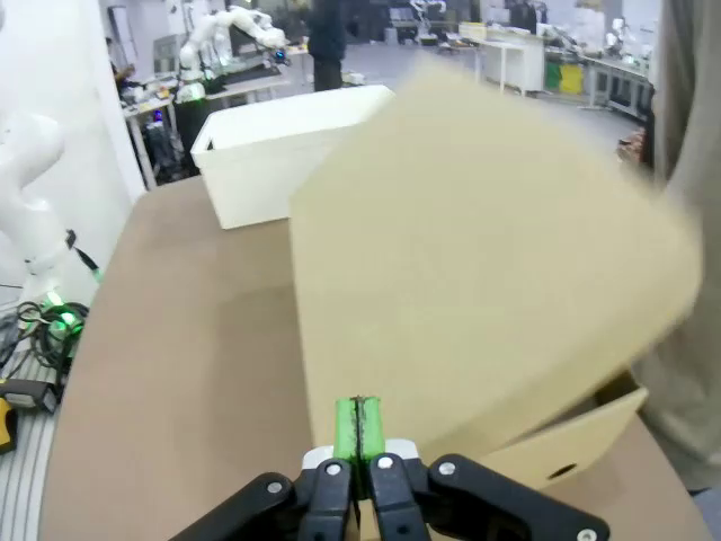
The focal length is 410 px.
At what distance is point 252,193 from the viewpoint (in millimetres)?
615

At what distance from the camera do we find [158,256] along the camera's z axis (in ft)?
1.993

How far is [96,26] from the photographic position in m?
1.219

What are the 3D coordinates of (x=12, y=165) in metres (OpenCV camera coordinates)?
(-0.600, -0.200, 0.505)

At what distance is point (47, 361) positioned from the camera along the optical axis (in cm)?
58.7

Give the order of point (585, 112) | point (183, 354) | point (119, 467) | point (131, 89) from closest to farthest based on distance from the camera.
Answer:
1. point (119, 467)
2. point (183, 354)
3. point (131, 89)
4. point (585, 112)

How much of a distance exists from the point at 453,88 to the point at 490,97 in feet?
0.112

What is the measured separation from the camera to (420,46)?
18.379ft

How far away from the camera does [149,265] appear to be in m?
0.592

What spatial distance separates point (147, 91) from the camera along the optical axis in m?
2.788

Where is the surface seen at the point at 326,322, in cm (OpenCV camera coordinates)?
(-2.2, 2.9, 27.6)

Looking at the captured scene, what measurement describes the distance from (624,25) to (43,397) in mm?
6466

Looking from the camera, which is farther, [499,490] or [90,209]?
[90,209]

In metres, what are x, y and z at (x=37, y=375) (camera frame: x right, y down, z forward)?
(-0.595, 0.177, 0.577)

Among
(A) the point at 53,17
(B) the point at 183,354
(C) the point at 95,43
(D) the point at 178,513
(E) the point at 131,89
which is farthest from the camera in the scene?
(E) the point at 131,89

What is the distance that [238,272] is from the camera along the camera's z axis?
554 mm

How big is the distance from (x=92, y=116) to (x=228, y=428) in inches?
63.90

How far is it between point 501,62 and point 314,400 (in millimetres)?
6204

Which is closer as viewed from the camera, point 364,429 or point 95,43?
point 364,429

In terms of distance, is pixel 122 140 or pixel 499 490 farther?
pixel 122 140

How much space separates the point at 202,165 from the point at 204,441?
39.7cm

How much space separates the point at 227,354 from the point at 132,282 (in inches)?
9.70

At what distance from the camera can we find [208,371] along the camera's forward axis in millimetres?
420
